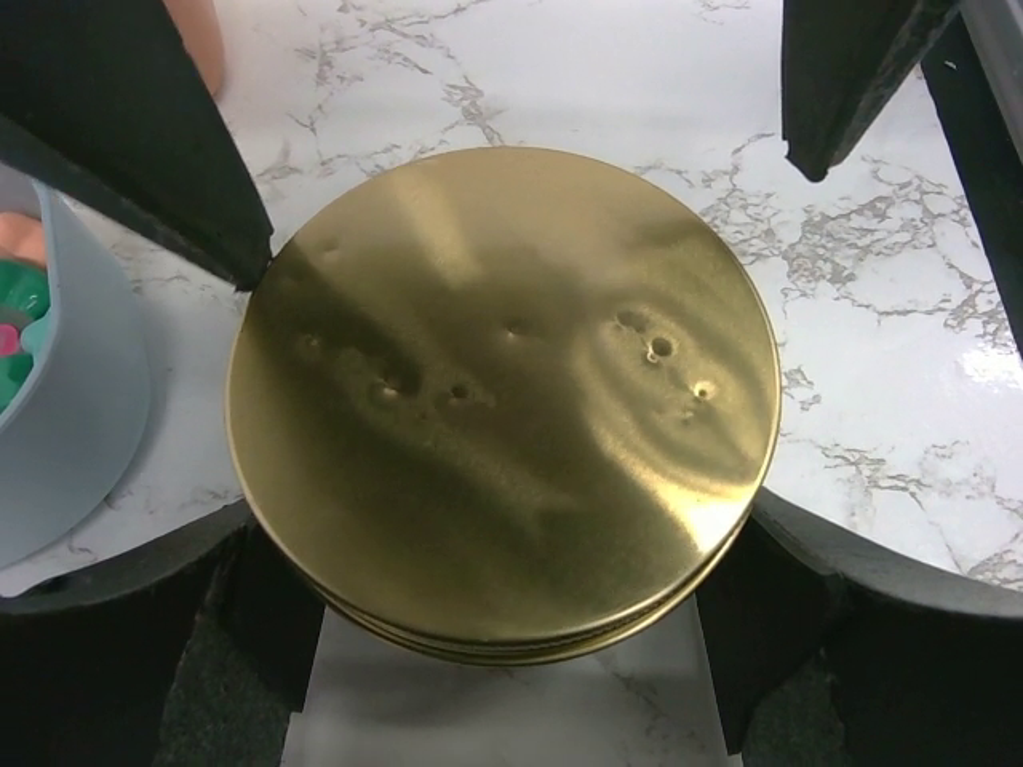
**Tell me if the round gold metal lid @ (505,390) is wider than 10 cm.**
no

